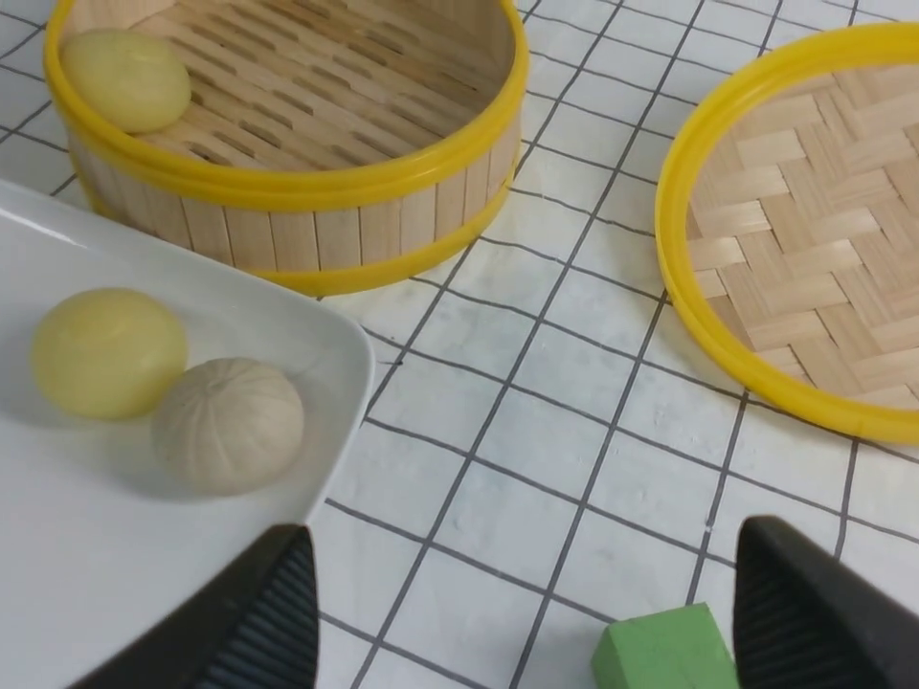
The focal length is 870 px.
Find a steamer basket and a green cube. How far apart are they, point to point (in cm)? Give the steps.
Steamer basket: at (323, 178), depth: about 35.0 cm
Green cube: at (663, 652), depth: about 26.8 cm
Difference across the image: about 20.3 cm
Depth difference = 35.0 - 26.8 = 8.2 cm
Total distance = sqrt(difference across the image^2 + depth difference^2) = sqrt(20.3^2 + 8.2^2) = 21.9 cm
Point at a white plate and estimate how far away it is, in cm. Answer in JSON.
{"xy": [37, 544], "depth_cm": 30.9}
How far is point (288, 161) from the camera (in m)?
0.41
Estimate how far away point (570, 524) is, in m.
0.33
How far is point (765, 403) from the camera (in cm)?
37.8
